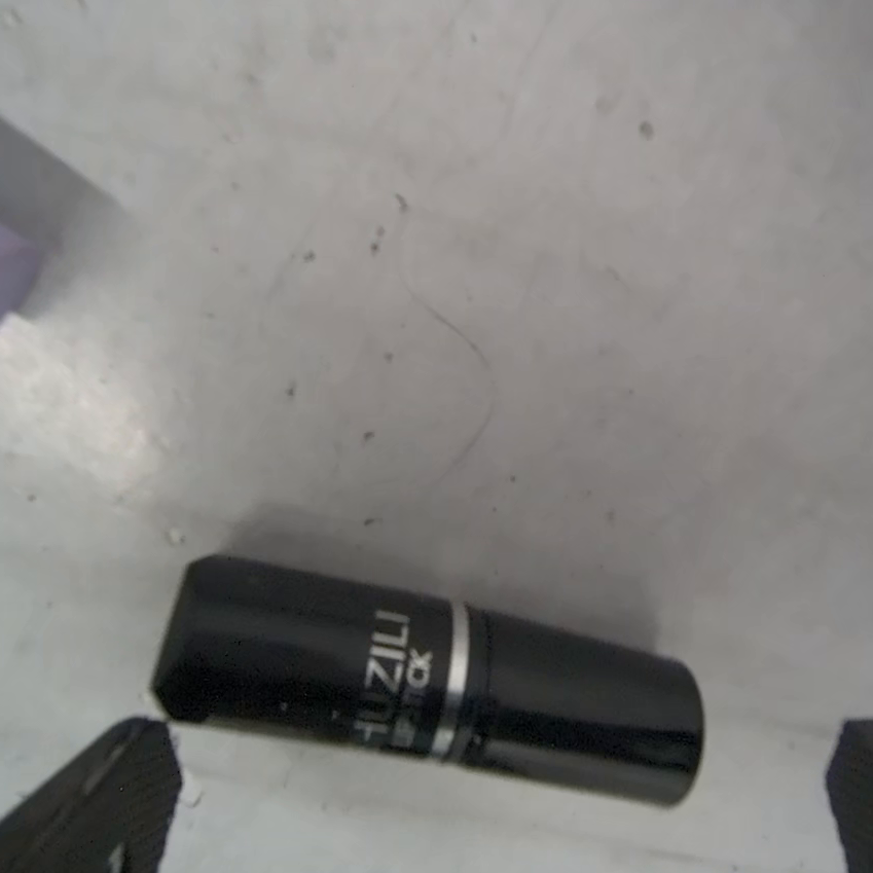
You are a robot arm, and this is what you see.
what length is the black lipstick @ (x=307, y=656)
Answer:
0.075 m
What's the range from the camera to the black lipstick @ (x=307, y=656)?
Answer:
0.088 m
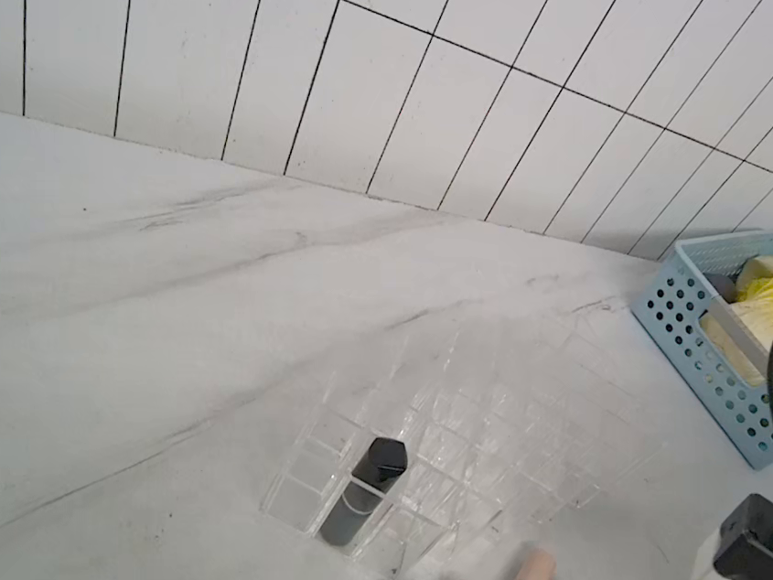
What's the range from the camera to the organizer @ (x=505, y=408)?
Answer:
0.460 m
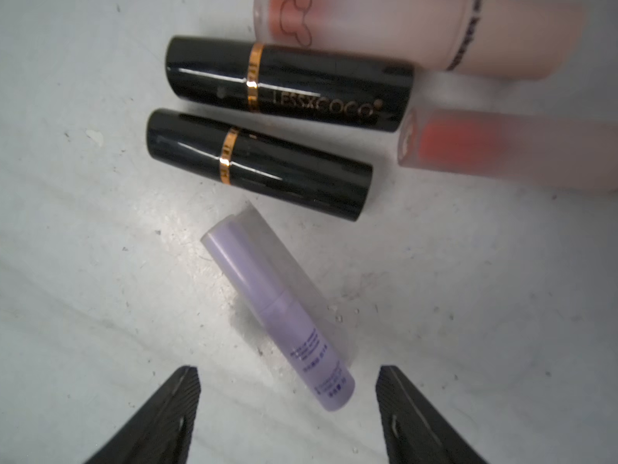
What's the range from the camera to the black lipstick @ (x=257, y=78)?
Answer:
0.082 m
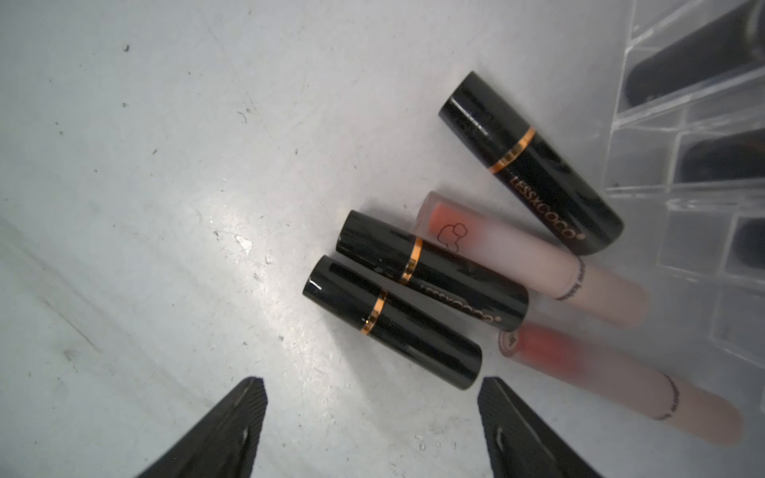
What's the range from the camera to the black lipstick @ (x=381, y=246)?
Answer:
0.106 m
